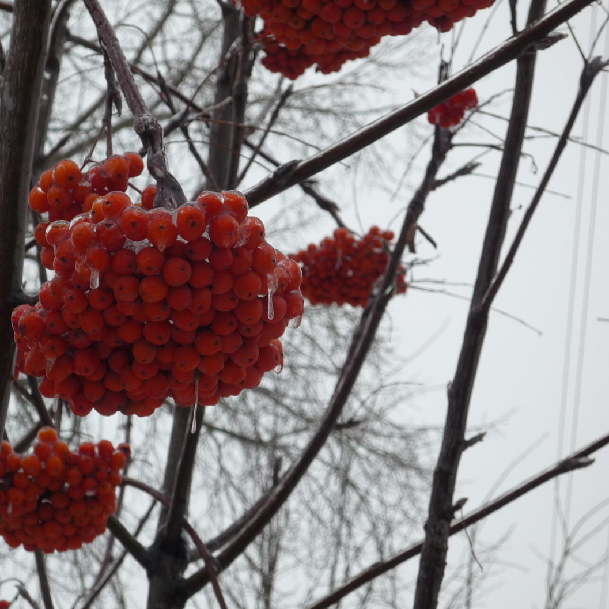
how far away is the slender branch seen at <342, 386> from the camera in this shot Depth: 0.862 m.
